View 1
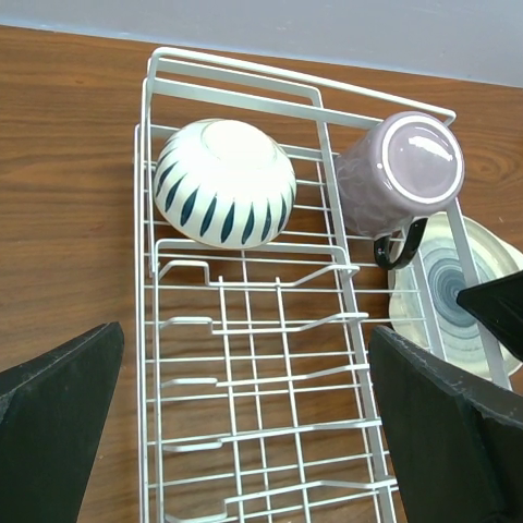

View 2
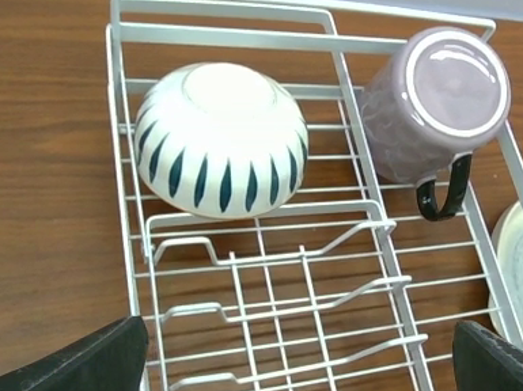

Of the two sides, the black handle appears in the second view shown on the right.
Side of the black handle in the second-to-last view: right.
